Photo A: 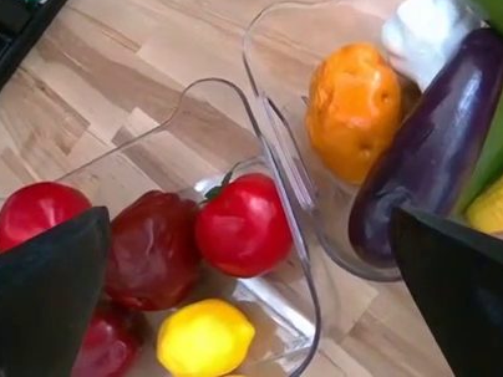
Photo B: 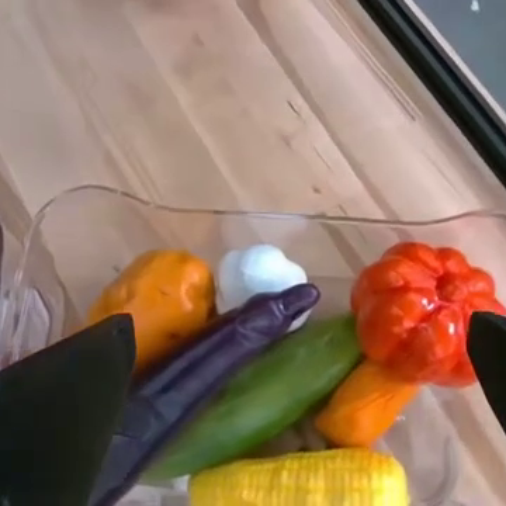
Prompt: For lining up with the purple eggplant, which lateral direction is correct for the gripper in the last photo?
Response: Left

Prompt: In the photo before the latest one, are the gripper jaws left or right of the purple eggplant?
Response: Left

